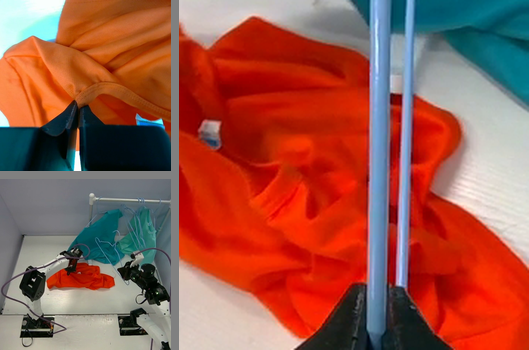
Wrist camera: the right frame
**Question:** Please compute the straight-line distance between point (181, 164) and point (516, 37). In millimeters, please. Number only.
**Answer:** 274

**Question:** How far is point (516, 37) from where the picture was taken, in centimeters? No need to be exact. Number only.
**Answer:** 45

